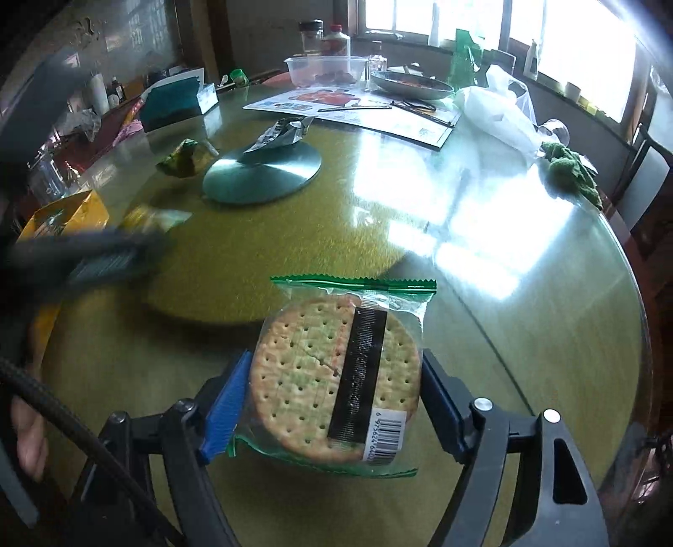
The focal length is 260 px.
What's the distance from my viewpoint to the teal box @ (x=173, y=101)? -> around 12.5 in
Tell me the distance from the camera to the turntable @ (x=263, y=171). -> around 8.9 in
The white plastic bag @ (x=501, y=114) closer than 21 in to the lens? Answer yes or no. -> yes
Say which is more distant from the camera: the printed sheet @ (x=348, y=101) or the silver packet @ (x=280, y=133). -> the printed sheet
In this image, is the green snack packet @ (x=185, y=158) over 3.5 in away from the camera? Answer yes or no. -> yes
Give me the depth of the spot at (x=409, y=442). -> around 4.7 in
